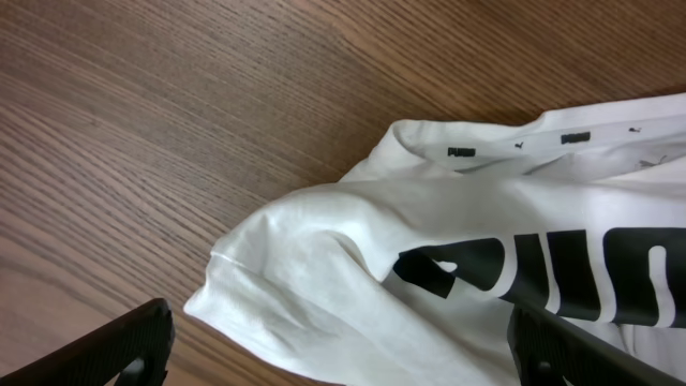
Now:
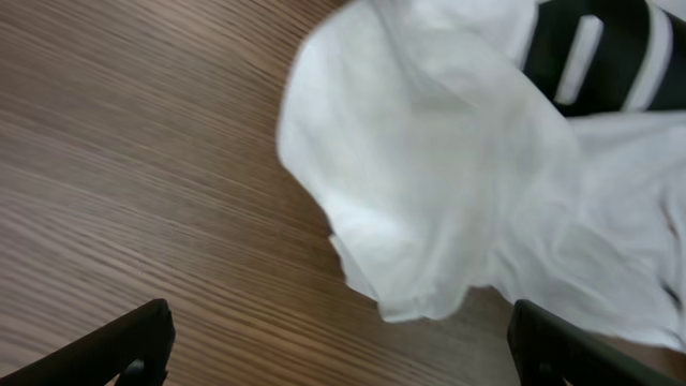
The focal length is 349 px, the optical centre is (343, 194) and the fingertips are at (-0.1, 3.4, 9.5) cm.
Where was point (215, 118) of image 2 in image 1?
[308, 95]
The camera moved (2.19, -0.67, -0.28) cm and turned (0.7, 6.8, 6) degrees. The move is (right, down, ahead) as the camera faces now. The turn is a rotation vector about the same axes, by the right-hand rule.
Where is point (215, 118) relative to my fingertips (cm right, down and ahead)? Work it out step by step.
Same point in image 1: (308, 95)
Lens distortion: small
Corrected for the turn = (308, 95) rotated by (-0.7, -6.8, -6) degrees = (256, 104)
Disparity in x = 256 - 215 = 41 px
Pixels from centre = 256 - 343 = -87 px
Depth = (focal length · move right - pixels from centre · move ahead) / disparity = (349 · 2.19 - (-87) · (-0.28)) / 41 = (764.31 - 24.36) / 41 = 739.95 / 41 = 18.0 cm
Right of the camera = (x - centre x) · depth / focal length = (215 - 343) · 18.0 / 349 = -6.6 cm
Down from the camera = (y - centre y) · depth / focal length = (118 - 194) · 18.0 / 349 = -3.9 cm
From the fingertips = (right, down, depth) - fingertips = (-6.6, -3.9, 18.0) - (-0.1, 3.4, 9.5) = (-6.5, -7.3, 8.5) cm
Between the fingers? no
